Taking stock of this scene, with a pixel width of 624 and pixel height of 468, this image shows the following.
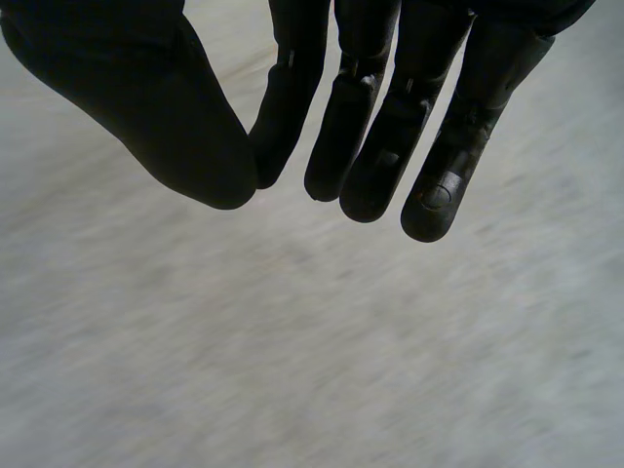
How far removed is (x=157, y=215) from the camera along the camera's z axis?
0.54 meters

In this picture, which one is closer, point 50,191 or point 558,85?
point 50,191

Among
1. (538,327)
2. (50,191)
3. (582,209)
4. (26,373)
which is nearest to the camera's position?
(26,373)

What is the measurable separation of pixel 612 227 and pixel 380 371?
1.820 feet

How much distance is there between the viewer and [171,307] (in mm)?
508

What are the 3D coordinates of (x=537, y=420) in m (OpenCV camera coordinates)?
(0.345, 0.286, 0.573)

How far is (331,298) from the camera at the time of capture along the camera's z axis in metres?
0.56

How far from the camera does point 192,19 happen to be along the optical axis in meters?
0.66

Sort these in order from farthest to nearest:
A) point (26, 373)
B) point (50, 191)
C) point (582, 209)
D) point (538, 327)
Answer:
point (582, 209) → point (538, 327) → point (50, 191) → point (26, 373)

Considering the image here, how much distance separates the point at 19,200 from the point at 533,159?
2.817ft

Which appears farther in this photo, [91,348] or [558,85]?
[558,85]

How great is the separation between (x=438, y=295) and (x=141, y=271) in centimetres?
43.8

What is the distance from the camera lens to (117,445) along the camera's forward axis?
17.59 inches

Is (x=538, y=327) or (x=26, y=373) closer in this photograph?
(x=26, y=373)

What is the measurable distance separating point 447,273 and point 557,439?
0.29 metres

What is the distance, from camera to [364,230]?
60.8cm

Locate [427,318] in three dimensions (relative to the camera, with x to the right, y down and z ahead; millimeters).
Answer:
(181, 133, 585)

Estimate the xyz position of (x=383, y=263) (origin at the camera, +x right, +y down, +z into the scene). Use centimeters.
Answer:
(11.6, 5.1, 59.8)

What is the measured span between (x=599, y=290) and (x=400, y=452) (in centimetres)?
46.7

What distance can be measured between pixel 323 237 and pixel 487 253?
0.946 ft

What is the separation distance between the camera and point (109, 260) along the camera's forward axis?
509mm

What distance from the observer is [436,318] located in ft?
1.93

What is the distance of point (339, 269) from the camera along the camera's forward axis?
0.58 meters
